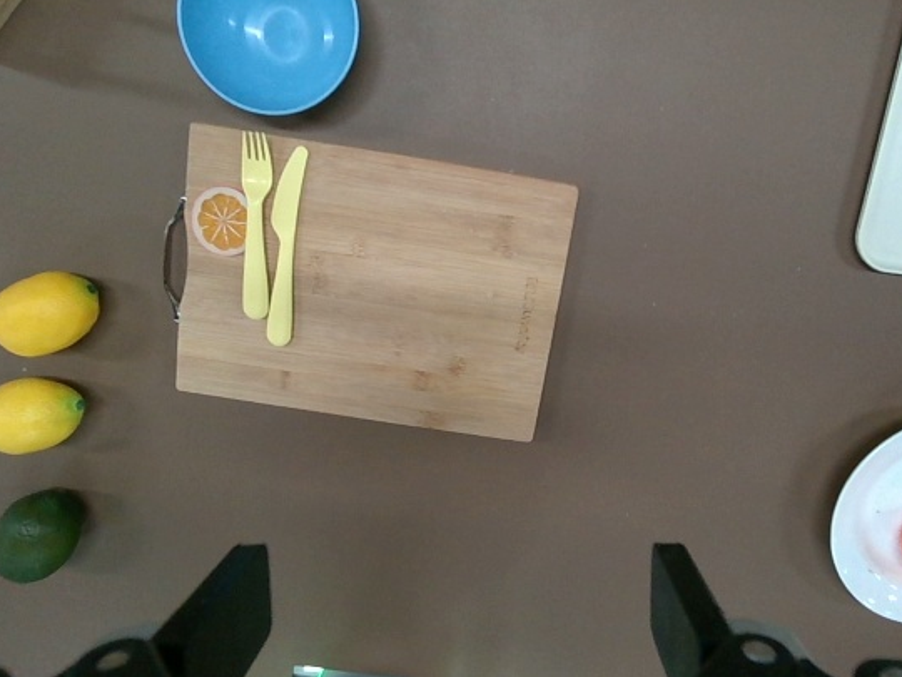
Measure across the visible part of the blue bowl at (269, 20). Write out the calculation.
Physical size ≈ 13.5 cm
Opposite edges: (177, 18), (358, 18)
Apparent size = 358 - 177 = 181 px
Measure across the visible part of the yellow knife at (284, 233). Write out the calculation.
Physical size ≈ 16.8 cm
Opposite edges: (275, 345), (292, 152)
Apparent size = √((292 - 275)² + (345 - 152)²) = 194 px
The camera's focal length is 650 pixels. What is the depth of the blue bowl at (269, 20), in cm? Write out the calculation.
Distance from the camera = focal length · physical size / apparent size = 650 · 13.5 / 181 = 48.5 cm
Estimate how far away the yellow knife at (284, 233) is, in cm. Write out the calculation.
Distance from the camera = focal length · physical size / apparent size = 650 · 16.8 / 194 = 56.3 cm
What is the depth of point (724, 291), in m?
0.589
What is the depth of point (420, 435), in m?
0.613
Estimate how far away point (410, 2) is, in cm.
52.9
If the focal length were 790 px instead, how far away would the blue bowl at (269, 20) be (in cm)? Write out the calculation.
Distance from the camera = focal length · physical size / apparent size = 790 · 13.5 / 181 = 58.9 cm
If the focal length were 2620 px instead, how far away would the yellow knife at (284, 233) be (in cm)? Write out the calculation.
Distance from the camera = focal length · physical size / apparent size = 2620 · 16.8 / 194 = 226.9 cm
